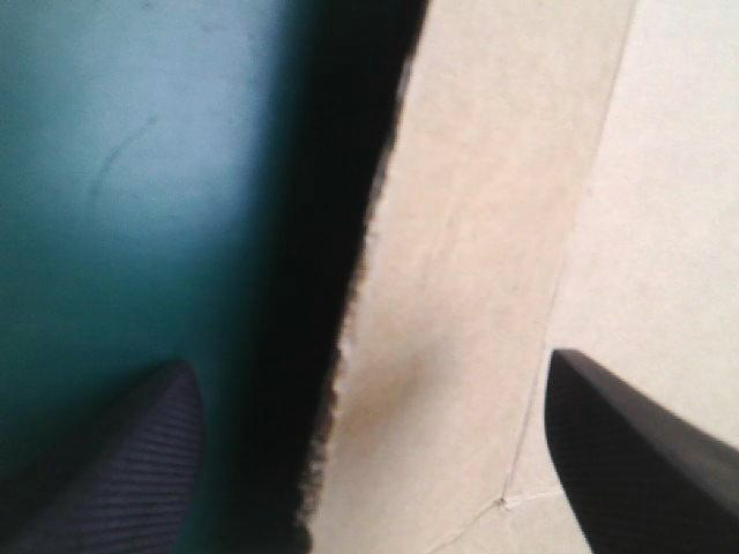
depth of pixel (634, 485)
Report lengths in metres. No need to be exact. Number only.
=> 0.09
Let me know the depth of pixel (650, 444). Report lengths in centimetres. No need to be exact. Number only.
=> 8
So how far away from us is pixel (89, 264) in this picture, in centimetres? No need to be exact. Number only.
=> 11
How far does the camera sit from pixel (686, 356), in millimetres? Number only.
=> 252
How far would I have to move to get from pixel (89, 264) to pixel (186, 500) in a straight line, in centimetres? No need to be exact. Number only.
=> 5
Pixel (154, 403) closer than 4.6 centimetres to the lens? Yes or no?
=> no
